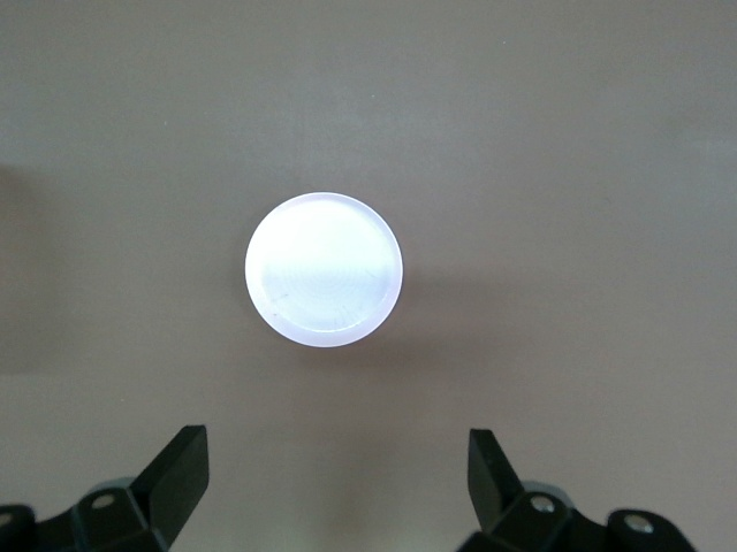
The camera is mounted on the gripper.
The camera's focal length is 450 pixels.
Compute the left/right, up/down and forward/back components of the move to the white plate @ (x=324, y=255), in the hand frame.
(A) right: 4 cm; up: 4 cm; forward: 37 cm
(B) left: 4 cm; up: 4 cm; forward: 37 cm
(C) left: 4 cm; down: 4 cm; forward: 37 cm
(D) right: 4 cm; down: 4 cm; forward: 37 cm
B

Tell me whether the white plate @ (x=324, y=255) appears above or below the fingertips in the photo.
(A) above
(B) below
A

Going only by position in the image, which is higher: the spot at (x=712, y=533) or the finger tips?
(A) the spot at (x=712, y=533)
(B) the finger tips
B

